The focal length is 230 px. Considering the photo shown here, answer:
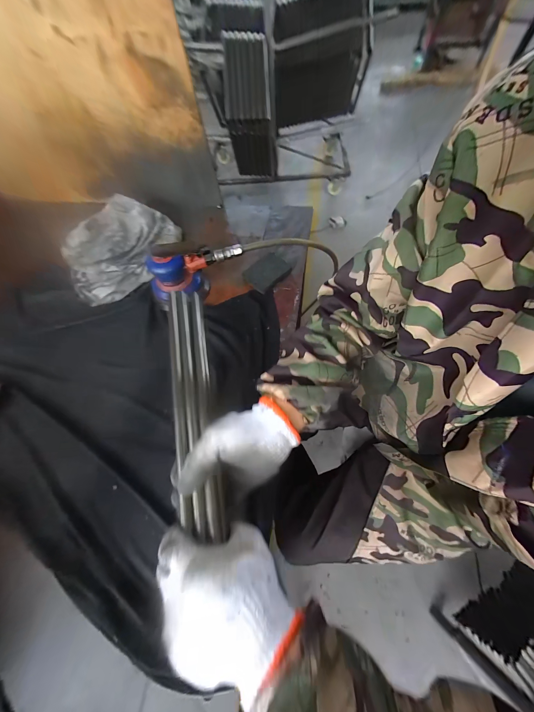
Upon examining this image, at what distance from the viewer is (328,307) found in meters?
0.314

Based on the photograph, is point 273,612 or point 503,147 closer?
point 503,147

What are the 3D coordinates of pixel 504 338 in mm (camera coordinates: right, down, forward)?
(175, -13, 172)

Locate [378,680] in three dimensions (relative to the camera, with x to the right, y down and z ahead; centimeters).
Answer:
(7.6, 22.2, 15.9)

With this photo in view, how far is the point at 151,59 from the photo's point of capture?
38.7cm

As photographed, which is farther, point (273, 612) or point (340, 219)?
point (340, 219)

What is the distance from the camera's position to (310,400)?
271 millimetres

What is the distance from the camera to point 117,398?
0.410 meters

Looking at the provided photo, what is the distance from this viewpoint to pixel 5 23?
0.378m

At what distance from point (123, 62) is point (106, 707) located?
892mm

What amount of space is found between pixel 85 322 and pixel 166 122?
42.6 centimetres

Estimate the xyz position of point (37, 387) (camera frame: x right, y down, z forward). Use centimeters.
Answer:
(-42.3, 5.8, 42.9)

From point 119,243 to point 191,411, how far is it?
1.283ft

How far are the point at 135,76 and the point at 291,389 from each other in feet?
1.976

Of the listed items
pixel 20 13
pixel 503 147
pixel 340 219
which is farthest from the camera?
pixel 340 219

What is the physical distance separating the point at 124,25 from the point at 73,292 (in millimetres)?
441

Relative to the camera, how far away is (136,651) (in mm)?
266

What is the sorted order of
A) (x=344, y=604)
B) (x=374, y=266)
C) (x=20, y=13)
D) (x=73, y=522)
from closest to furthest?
(x=374, y=266)
(x=73, y=522)
(x=20, y=13)
(x=344, y=604)

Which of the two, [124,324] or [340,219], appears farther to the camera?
[340,219]

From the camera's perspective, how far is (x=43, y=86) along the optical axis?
43.3cm

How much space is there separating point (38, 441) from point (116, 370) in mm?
162

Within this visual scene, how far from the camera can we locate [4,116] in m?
0.482

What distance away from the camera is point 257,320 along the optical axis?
0.442 metres
